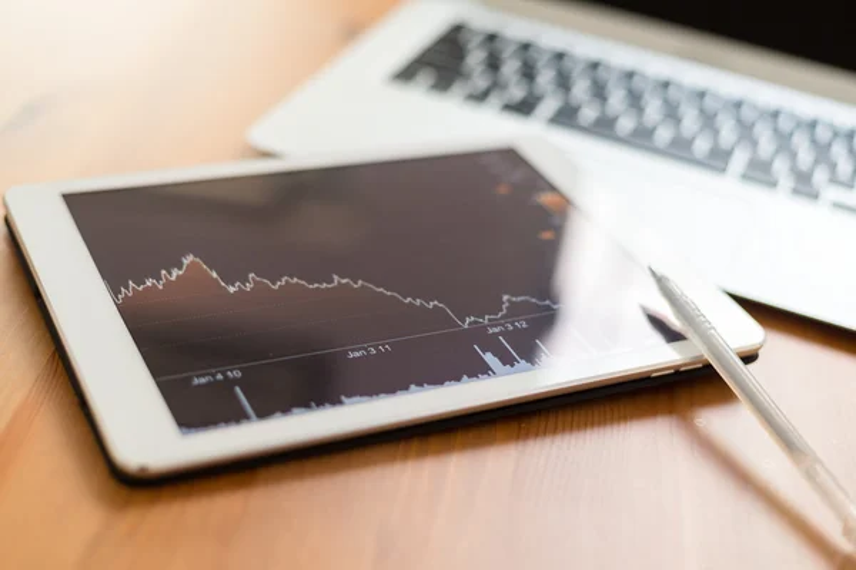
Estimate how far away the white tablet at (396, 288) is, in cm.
46.3
